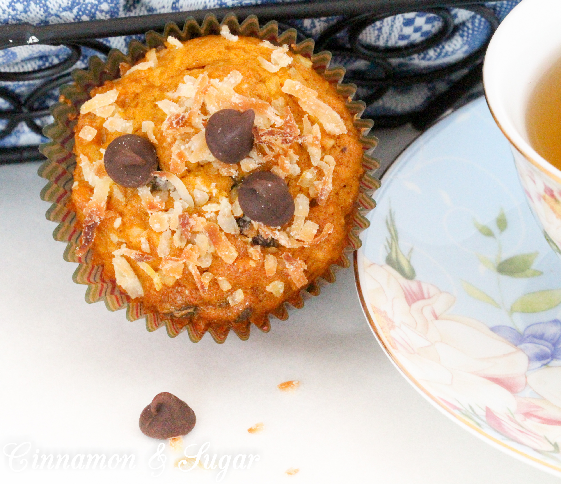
need width of the muffin
Answer: The muffin: about 66 millimetres.
What is the real-world size of the shredded coconut topping @ (x=315, y=106) at its longest?
Answer: Best guess, 17 millimetres.
Width across the chocolate chip @ (x=166, y=417), please.
Answer: Close to 12 millimetres.
What is the real-world size of the toasted coconut flake @ (x=93, y=213) at its longest?
Answer: Roughly 17 millimetres.
